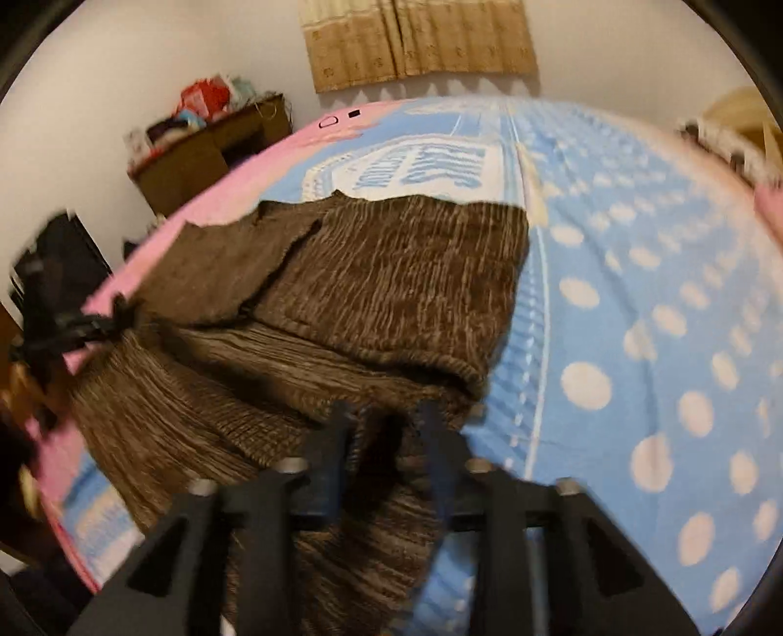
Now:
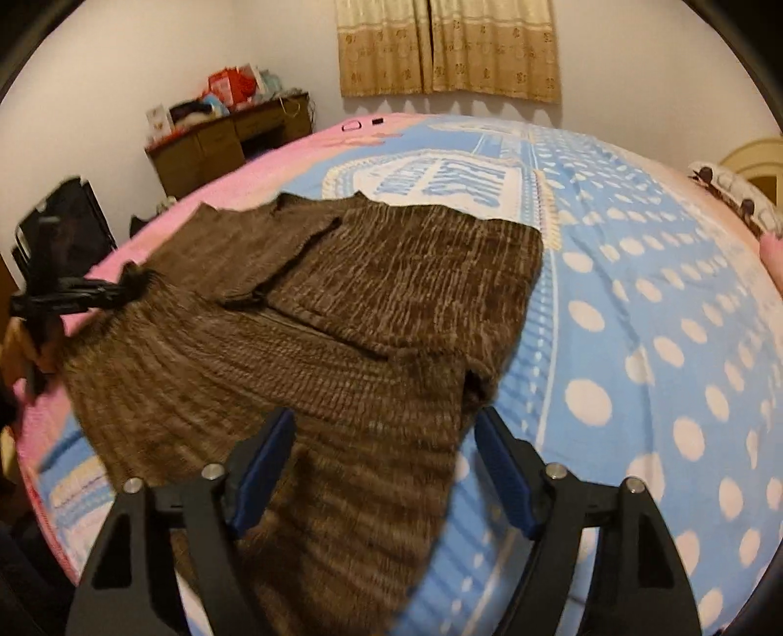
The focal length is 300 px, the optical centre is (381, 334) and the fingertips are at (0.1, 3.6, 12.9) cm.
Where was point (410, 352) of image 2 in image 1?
[395, 356]
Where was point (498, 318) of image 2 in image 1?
[485, 308]
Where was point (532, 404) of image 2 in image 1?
[526, 394]
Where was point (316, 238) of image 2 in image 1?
[297, 245]
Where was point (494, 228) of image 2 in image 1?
[474, 212]
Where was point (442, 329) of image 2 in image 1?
[425, 327]
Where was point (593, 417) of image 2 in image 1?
[592, 402]
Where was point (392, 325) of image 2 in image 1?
[376, 328]
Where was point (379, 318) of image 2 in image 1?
[363, 321]
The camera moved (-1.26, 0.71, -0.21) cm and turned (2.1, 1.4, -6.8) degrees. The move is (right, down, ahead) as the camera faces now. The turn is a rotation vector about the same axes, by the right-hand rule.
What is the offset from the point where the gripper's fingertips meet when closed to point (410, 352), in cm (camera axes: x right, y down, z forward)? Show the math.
In image 1: (395, 356)
Lens distortion: small
Without the rotation = (395, 356) rotated by (-2.1, -1.4, 6.8) degrees = (384, 368)
Disparity in x = 384 - 410 = -26 px
Pixels from centre = 384 - 381 = 3 px
Depth = (focal length * move right - pixels from centre * move ahead) / disparity = (300 * (-1.26) - 3 * (-0.21)) / (-26) = (-378 - (-0.63)) / (-26) = -377.37 / (-26) = 14.5 cm
Right of the camera = (x - centre x) * depth / focal length = (410 - 381) * 14.5 / 300 = 1.4 cm
Down from the camera = (y - centre y) * depth / focal length = (352 - 334) * 14.5 / 300 = 0.9 cm
From the fingertips = (right, down, depth) - fingertips = (1.4, 0.9, 14.5) - (0.1, 3.6, 12.9) = (1.3, -2.7, 1.6) cm
Would closing now pinch that exact spot? no
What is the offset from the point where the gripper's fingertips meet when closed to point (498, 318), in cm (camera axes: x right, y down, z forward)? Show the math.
In image 1: (485, 308)
Lens distortion: too large to triangulate
Depth by eye ≈ 16.2 cm
Right of the camera ≈ 6.7 cm
Down from the camera ≈ -0.9 cm
From the fingertips = (right, down, depth) - fingertips = (6.7, -0.9, 16.2) - (0.1, 3.6, 12.9) = (6.6, -4.5, 3.3) cm
Would closing now pinch that exact spot? no
